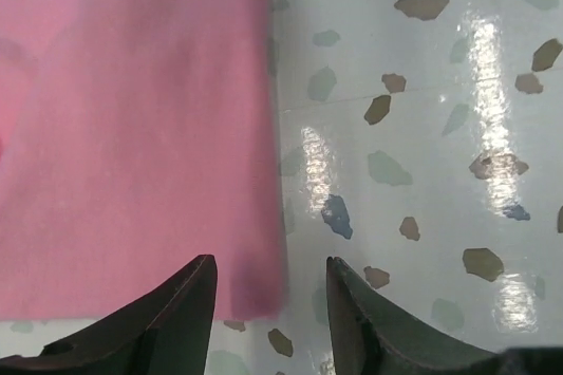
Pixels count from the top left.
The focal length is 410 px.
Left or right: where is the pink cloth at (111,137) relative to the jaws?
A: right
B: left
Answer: B
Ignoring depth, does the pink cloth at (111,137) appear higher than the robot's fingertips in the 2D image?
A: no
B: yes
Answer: B
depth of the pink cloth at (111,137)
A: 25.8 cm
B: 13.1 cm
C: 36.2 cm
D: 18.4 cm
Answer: D
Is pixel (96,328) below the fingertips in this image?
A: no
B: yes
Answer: B
